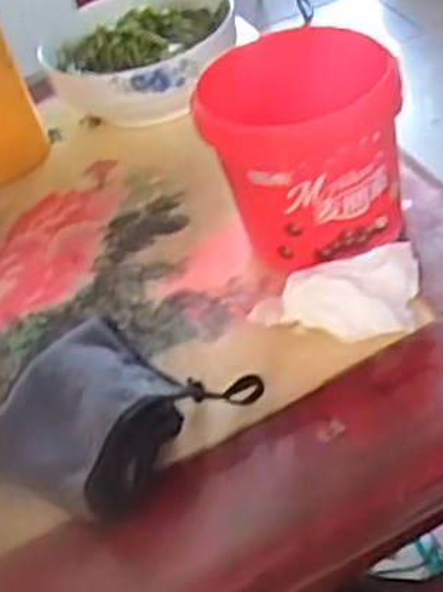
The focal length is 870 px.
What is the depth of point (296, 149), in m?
0.520
